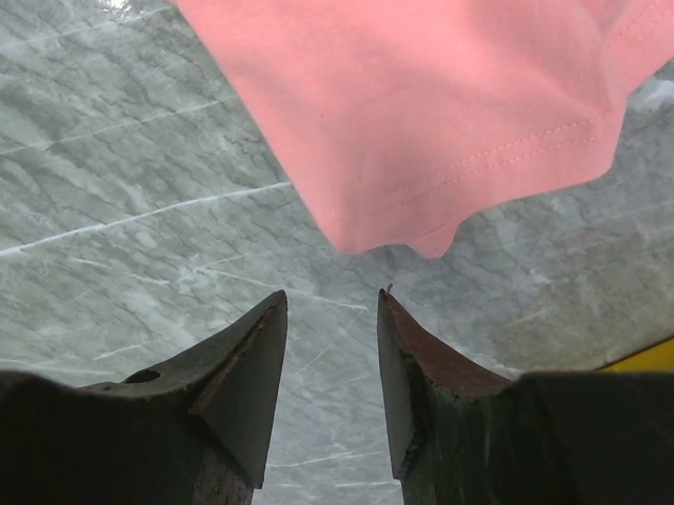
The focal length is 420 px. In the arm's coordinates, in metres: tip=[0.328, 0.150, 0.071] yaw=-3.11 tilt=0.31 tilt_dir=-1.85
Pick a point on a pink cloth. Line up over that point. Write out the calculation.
Pink cloth: pixel (411, 116)
Spot straight below the gripper: (325, 237)
Gap right in the image ~ 0.033 m
Gap up in the image ~ 0.056 m
Image right, in the arm's axes = (cos(yaw), sin(yaw)) = (cos(-3.11), sin(-3.11)) = (-1.000, -0.032)
Image up, in the arm's axes = (-sin(yaw), cos(yaw)) = (0.032, -1.000)
Move = gap right * image right + gap up * image up = 0.033 * (-1.000, -0.032) + 0.056 * (0.032, -1.000) = (-0.031, -0.057) m
Target = tip + move = (0.328, 0.150) + (-0.031, -0.057) = (0.297, 0.093) m
Length of the move = sqrt((-0.031)**2 + (-0.057)**2) = 0.065 m
Lined up before the move (within 0.02 m)? 0.065 >= 0.02, so no
